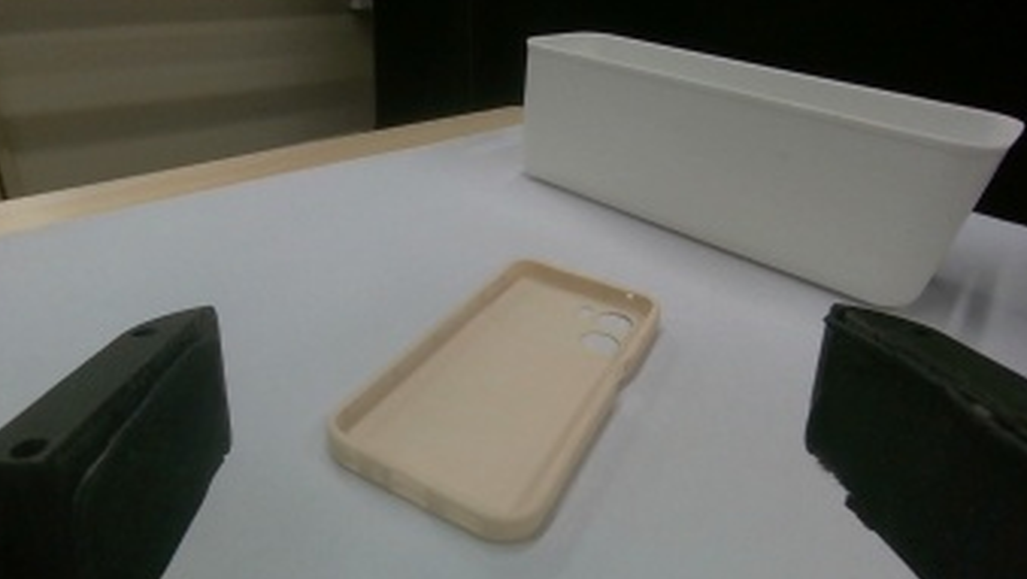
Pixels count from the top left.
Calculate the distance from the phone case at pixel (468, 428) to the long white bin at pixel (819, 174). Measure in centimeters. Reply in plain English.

Straight line: 23.9 cm.

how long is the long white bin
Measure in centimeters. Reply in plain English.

It measures roughly 25.6 cm.

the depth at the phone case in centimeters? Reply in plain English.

Approximately 24.7 cm.

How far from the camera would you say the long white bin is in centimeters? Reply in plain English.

Looks like 34.3 cm.

